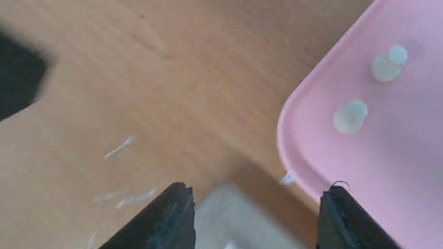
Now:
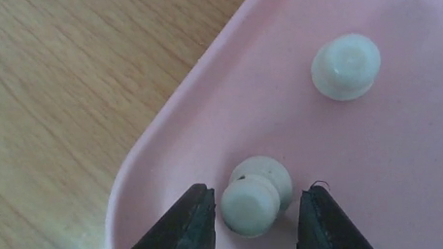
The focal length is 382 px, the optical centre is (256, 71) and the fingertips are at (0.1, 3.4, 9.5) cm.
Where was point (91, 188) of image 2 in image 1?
[254, 122]
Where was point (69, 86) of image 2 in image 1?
[244, 70]
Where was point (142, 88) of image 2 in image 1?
[283, 73]
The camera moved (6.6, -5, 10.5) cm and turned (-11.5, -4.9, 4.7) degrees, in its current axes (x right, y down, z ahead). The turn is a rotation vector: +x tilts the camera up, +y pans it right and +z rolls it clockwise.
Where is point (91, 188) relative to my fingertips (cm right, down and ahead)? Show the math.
Same point in image 1: (254, 122)
Lens distortion: small
With the camera's turn undone = (254, 122) rotated by (11.5, 4.9, -4.7) degrees = (288, 44)
Parallax in x = 288 - 91 = 197 px
Pixels from centre = 288 - 256 = 32 px
Depth = (focal length * move right - pixels from centre * move ahead) / parallax = (382 * 6.6 - 32 * 10.5) / 197 = (2521.2 - 336) / 197 = 2185.2 / 197 = 11.1 cm
Right of the camera = (x - centre x) * depth / focal length = (91 - 256) * 11.1 / 382 = -4.8 cm
Down from the camera = (y - centre y) * depth / focal length = (188 - 71) * 11.1 / 382 = 3.4 cm
Offset = (right, down, depth) - fingertips = (-4.8, 3.4, 11.1) - (0.1, 3.4, 9.5) = (-4.9, 0.0, 1.6) cm
Between the fingers? maybe
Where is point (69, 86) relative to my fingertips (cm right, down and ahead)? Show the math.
Same point in image 1: (244, 70)
Lens distortion: small
With the camera's turn undone = (244, 70) rotated by (11.5, 4.9, -4.7) degrees = (274, -8)
Parallax in x = 274 - 69 = 205 px
Pixels from centre = 274 - 256 = 18 px
Depth = (focal length * move right - pixels from centre * move ahead) / parallax = (382 * 6.6 - 18 * 10.5) / 205 = (2521.2 - 189) / 205 = 2332.2 / 205 = 11.4 cm
Right of the camera = (x - centre x) * depth / focal length = (69 - 256) * 11.4 / 382 = -5.6 cm
Down from the camera = (y - centre y) * depth / focal length = (86 - 71) * 11.4 / 382 = 0.4 cm
Offset = (right, down, depth) - fingertips = (-5.6, 0.4, 11.4) - (0.1, 3.4, 9.5) = (-5.7, -3.0, 1.9) cm
Between the fingers? no
